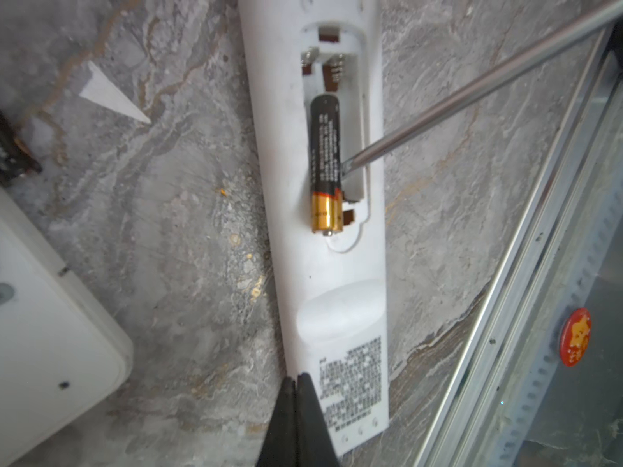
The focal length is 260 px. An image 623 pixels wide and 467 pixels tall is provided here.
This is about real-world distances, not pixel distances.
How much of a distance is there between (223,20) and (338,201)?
7.0 cm

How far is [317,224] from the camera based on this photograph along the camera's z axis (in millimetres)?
87

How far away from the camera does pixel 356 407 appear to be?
0.120 meters

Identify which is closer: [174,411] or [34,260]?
[34,260]

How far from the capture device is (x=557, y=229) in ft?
0.693

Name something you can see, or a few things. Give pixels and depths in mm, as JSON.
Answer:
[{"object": "white triangular scrap", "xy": [111, 94], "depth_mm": 78}, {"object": "white remote control", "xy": [333, 291], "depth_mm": 102}]

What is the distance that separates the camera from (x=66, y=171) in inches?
2.98

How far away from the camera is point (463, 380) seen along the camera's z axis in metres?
0.190

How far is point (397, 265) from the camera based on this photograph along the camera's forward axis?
143 mm

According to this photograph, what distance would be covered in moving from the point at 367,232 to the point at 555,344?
0.245m

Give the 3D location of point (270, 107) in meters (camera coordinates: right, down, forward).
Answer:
(-0.013, -0.038, 0.084)

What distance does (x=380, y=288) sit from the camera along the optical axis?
11.4cm

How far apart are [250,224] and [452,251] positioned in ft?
0.404

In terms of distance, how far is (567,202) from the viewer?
8.28 inches

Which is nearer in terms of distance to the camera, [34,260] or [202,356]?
[34,260]

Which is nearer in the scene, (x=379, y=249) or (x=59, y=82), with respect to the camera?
(x=59, y=82)

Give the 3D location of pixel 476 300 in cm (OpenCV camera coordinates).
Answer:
(10.9, 4.2, 18.0)

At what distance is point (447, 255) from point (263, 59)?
0.454 feet
